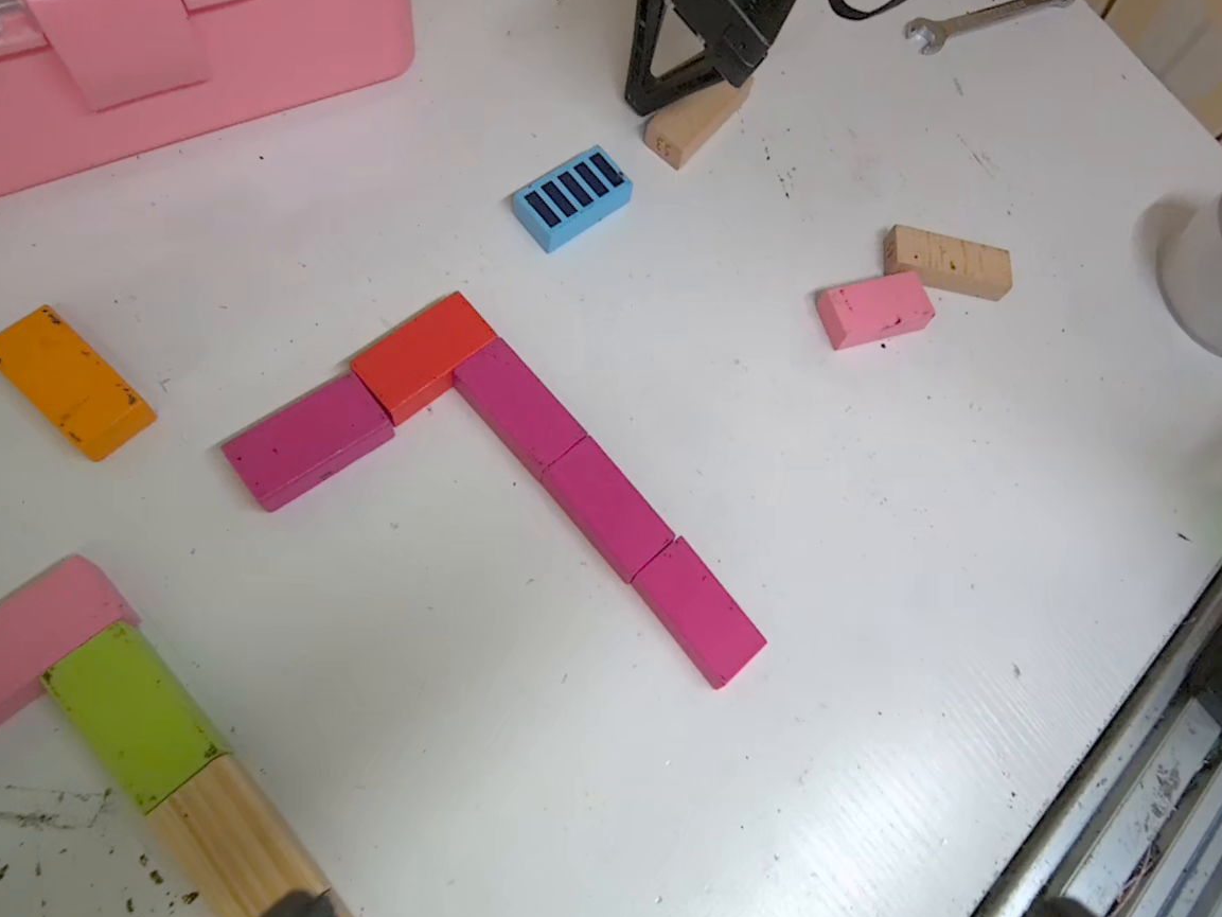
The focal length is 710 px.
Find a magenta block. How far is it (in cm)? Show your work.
Position in the image: (302, 444)
Opposite edges: (288, 406), (330, 475)
Span in pixels = sqrt((330 - 288)**2 + (475 - 406)**2) = 81 px
Physical span ~ 3.3 cm
Distance = focal length * physical span / span in pixels = 710 * 3.3 / 81 = 28.9 cm
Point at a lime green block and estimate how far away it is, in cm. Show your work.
Position in the image: (111, 683)
Opposite edges: (82, 645), (186, 781)
Span in pixels = sqrt((186 - 82)**2 + (781 - 645)**2) = 171 px
Physical span ~ 5.9 cm
Distance = focal length * physical span / span in pixels = 710 * 5.9 / 171 = 24.5 cm
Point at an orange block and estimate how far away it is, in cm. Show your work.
Position in the image: (69, 383)
Opposite edges: (12, 325), (126, 440)
Span in pixels = sqrt((126 - 12)**2 + (440 - 325)**2) = 162 px
Physical span ~ 6.1 cm
Distance = focal length * physical span / span in pixels = 710 * 6.1 / 162 = 26.7 cm
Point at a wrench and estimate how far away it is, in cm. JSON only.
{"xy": [932, 30], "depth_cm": 47.6}
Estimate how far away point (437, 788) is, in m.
0.276
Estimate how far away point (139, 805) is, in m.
0.241
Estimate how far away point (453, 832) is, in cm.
27.3
